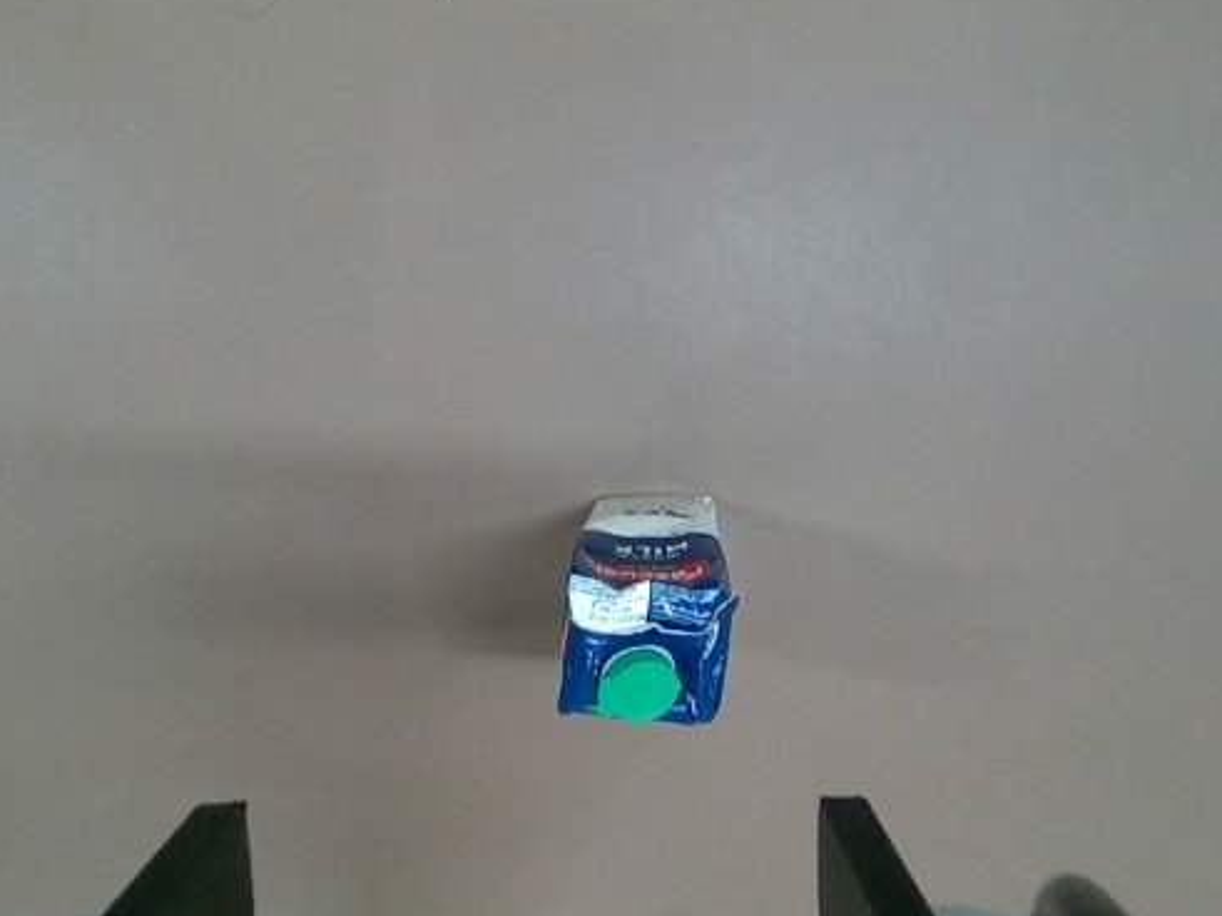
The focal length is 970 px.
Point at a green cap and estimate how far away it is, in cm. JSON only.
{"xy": [638, 685], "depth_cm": 40.1}
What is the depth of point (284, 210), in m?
0.583
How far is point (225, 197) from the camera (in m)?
0.584
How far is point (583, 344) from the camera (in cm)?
58.6
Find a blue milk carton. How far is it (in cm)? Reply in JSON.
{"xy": [650, 603], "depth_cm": 39.9}
